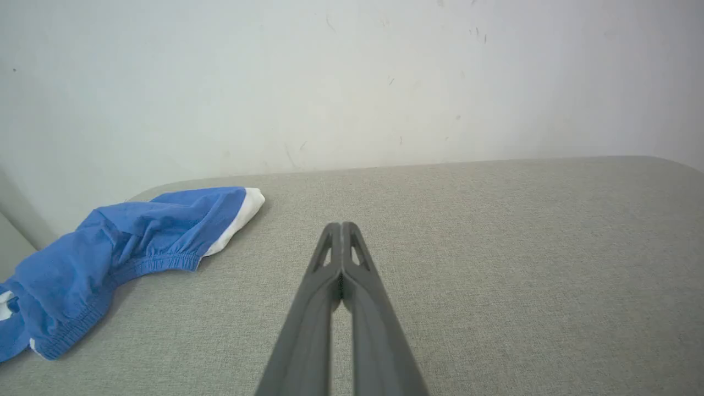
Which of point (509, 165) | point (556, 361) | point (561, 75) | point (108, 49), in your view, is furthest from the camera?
point (561, 75)

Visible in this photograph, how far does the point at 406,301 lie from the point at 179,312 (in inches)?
8.41

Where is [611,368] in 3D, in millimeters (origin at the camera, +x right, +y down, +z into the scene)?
(199, 136, 193)

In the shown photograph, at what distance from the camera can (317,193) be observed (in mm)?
406

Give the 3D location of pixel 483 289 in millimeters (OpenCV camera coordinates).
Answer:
(123, 91, 250)

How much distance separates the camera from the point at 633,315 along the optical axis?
0.22 metres

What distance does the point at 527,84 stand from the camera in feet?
1.89

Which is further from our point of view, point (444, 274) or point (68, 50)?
point (68, 50)

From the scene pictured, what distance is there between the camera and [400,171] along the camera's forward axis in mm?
451

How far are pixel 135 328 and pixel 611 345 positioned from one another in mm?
413

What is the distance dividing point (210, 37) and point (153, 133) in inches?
10.25

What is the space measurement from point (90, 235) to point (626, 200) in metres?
0.66

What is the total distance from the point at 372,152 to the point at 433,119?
0.509ft

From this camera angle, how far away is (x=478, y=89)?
580mm

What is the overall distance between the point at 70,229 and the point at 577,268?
1.14 metres

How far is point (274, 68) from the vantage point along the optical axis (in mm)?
538

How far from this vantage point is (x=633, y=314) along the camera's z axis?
221 mm

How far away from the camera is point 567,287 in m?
0.25

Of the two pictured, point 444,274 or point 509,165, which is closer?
point 444,274

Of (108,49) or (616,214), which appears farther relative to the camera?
(108,49)

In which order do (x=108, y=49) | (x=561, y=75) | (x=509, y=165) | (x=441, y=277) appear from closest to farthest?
(x=441, y=277) → (x=509, y=165) → (x=108, y=49) → (x=561, y=75)

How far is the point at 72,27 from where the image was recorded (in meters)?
0.47

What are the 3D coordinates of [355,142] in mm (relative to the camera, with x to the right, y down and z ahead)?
(10, -112, 635)
